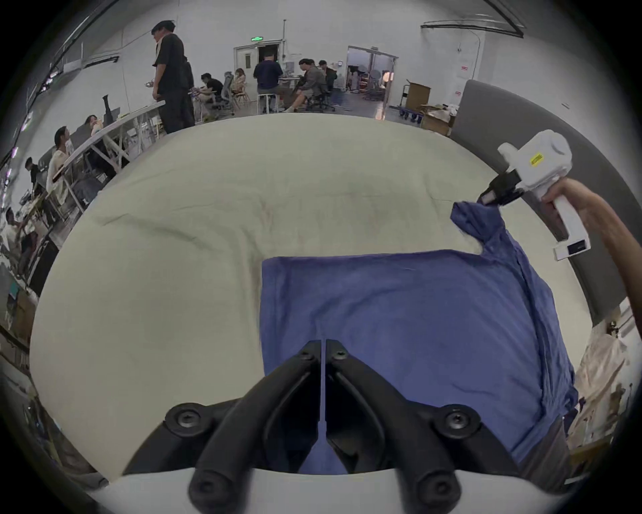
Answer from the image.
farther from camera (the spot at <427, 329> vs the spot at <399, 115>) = spot at <399, 115>
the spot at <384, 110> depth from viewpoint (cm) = 451.6
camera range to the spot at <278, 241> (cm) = 26.7
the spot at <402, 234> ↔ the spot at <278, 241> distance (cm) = 19.7
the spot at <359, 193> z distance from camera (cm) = 35.8
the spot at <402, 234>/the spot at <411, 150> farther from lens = spot at <411, 150>
